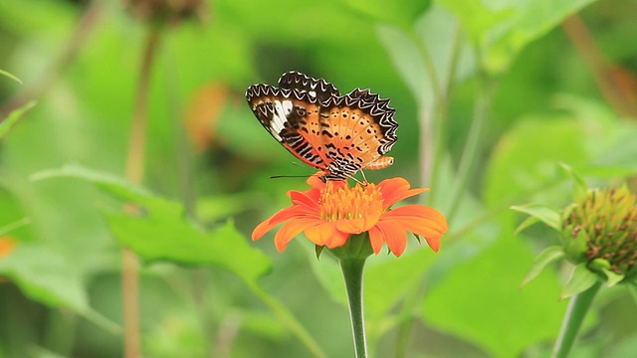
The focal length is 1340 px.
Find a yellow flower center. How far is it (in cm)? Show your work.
Position in the image: (349, 201)
Opposite edges: (319, 203), (382, 199)
Span in the image = sqrt((382 - 319)**2 + (203 - 199)**2) = 63 px
Real span ~ 2.3 cm
Distance = focal length * real span / span in the image = 1340 * 2.3 / 63 = 48.9 cm
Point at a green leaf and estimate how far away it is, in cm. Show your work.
Position in the image: (169, 229)
Opposite edges: (38, 173), (265, 272)
Span in the image = sqrt((265 - 38)**2 + (272 - 173)**2) = 248 px
Real span ~ 10.5 cm
Distance = focal length * real span / span in the image = 1340 * 10.5 / 248 = 56.7 cm
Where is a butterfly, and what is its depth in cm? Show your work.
Position in the image: (325, 124)
Opposite edges: (246, 92), (389, 148)
Span in the image = sqrt((389 - 246)**2 + (148 - 92)**2) = 154 px
Real span ~ 5.7 cm
Distance = focal length * real span / span in the image = 1340 * 5.7 / 154 = 49.6 cm
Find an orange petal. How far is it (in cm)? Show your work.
Position in the image: (419, 217)
Opposite edges: (383, 213), (446, 222)
Span in the image = sqrt((446 - 383)**2 + (222 - 213)**2) = 64 px
Real span ~ 2.2 cm
Distance = focal length * real span / span in the image = 1340 * 2.2 / 64 = 46.1 cm
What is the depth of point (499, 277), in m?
0.645
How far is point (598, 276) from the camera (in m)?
0.492
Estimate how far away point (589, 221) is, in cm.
50.3
